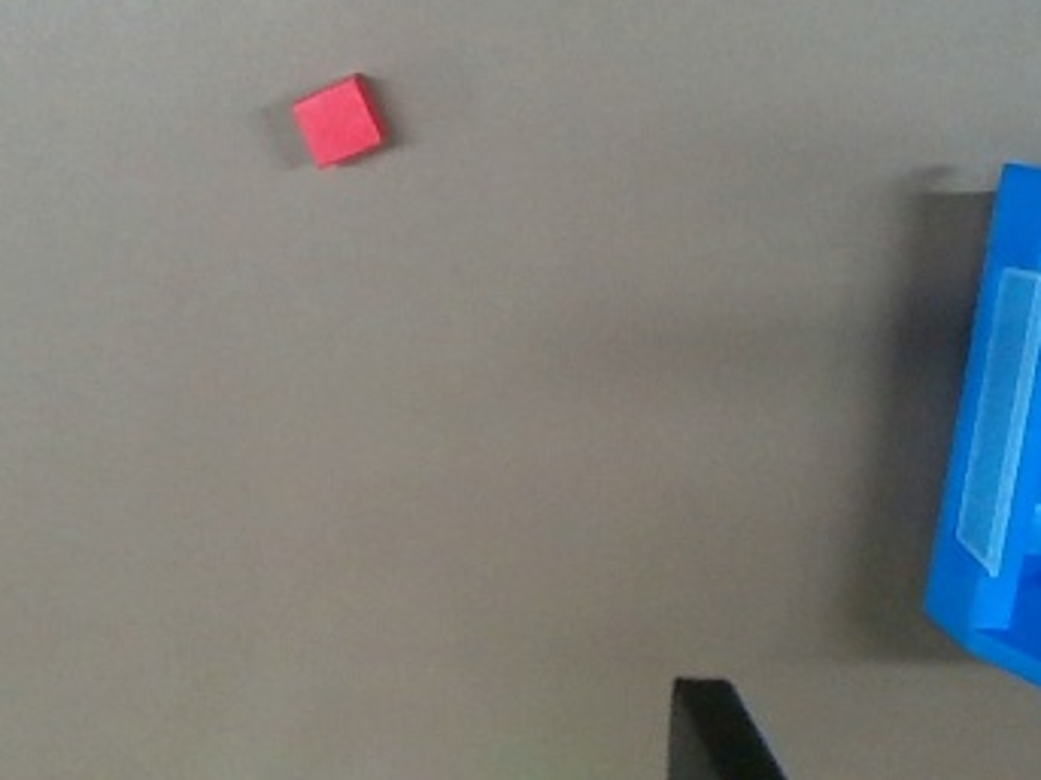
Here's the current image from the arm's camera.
estimated width of the red cube (m): 0.037
